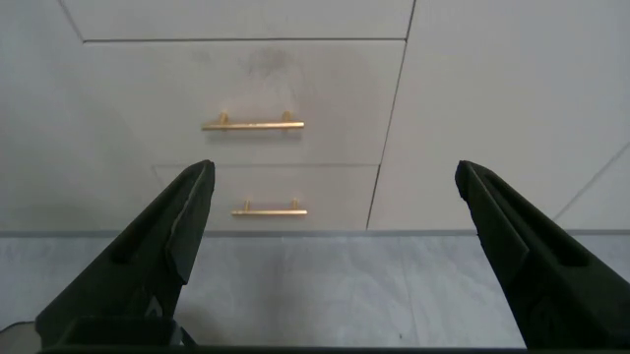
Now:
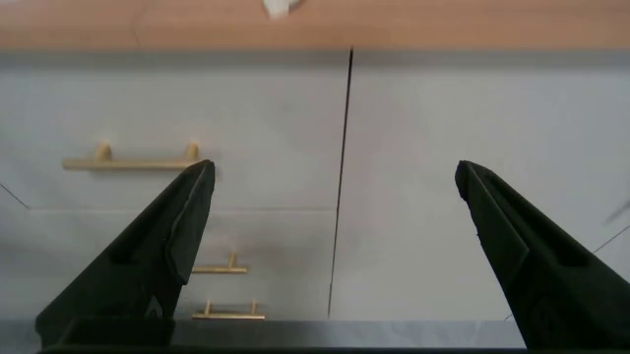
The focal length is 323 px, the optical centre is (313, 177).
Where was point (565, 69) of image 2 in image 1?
out of view
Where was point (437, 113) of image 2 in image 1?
out of view
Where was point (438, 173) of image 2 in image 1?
[505, 20]
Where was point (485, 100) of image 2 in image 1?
out of view
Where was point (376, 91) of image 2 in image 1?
out of view
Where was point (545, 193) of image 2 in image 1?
[610, 51]
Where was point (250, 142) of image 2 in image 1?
out of view
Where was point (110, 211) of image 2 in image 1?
[166, 70]
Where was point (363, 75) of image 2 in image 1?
out of view
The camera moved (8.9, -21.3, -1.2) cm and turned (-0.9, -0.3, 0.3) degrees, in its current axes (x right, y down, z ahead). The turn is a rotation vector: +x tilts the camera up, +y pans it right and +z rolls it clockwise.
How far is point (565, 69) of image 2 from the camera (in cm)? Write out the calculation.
Match in image 1: out of view, so can't triangulate
Depth ≈ 30.2 cm
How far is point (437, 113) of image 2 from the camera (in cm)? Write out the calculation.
Match in image 1: out of view, so can't triangulate
Depth ≈ 34.6 cm
